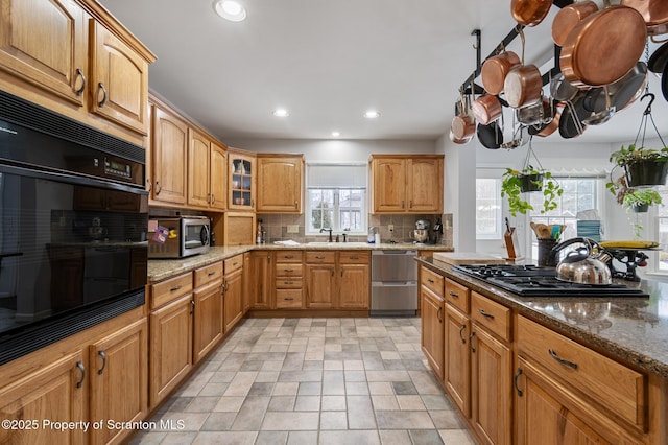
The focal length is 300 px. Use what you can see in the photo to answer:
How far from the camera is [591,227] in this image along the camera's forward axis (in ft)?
12.4

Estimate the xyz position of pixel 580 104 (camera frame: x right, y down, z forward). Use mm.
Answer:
(1282, -610, 1562)

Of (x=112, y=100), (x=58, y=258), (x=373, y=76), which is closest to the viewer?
(x=58, y=258)

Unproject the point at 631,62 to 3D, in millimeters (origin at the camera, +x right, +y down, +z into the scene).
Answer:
(1014, -545, 1023)

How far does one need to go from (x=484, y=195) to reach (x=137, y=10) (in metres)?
4.77

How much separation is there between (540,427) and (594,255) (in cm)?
88

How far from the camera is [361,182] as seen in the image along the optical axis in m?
4.54

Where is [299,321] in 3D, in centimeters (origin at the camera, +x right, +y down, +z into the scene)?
(-43, 122, 371)

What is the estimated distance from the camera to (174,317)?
1970 mm

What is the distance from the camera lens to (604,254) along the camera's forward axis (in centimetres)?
146

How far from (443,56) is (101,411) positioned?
2893 millimetres

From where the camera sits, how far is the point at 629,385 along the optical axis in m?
0.72

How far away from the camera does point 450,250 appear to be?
379 centimetres

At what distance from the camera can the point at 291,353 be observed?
2.76 metres

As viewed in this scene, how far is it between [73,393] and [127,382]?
1.15 feet

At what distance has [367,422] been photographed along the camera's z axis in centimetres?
180

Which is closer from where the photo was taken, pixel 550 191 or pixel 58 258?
pixel 58 258

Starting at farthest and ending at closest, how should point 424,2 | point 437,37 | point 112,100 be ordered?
point 437,37
point 424,2
point 112,100

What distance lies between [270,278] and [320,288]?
65cm

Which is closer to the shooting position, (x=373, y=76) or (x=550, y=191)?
(x=550, y=191)

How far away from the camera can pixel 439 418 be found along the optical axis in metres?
1.84

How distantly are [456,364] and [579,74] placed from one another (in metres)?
1.54

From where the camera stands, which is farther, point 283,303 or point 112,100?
point 283,303
